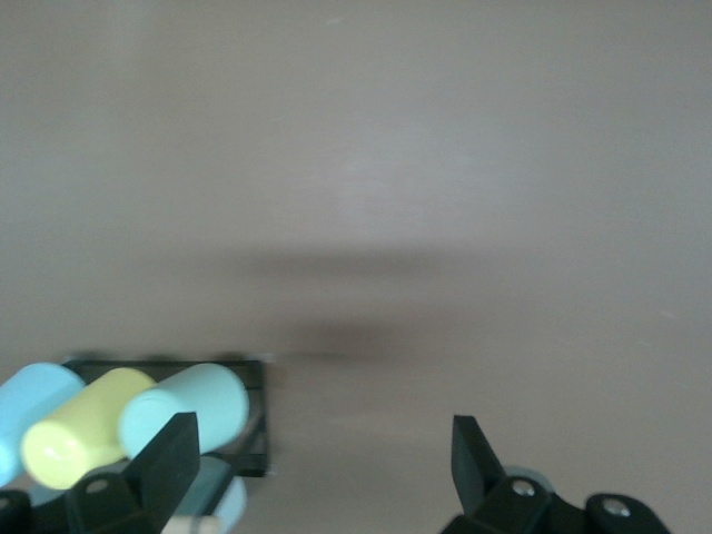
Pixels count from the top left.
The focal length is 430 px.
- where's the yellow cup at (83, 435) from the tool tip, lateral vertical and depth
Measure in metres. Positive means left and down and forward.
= 0.195, 0.084, 0.151
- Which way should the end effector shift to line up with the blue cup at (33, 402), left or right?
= left
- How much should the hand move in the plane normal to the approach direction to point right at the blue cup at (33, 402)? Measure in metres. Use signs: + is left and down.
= 0.255, 0.071
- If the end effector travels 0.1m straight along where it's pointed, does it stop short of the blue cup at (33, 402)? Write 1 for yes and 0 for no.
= 1
